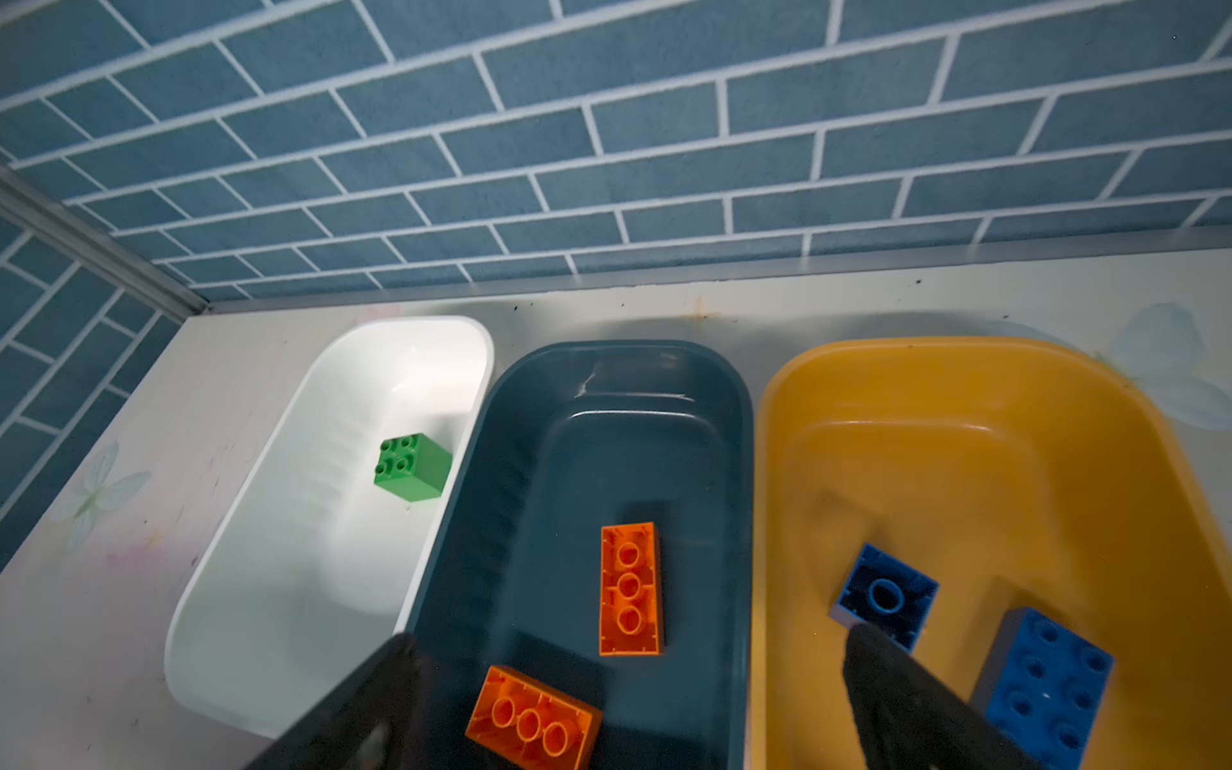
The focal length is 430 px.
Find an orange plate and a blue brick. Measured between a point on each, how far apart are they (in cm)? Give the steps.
Orange plate: at (985, 455), depth ≈ 24.7 cm
Blue brick: at (669, 116), depth ≈ 29.8 cm
Gap in the image plane ≈ 27.5 cm
Depth gap = 29.8 - 24.7 = 5.1 cm
Straight-line distance = √(gap in the image plane² + depth gap²) = √(27.5² + 5.1²) = 28.0 cm
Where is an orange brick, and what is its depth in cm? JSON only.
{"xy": [631, 591], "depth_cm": 24.7}
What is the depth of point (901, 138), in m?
0.286
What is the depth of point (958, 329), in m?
0.292
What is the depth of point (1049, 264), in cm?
29.8
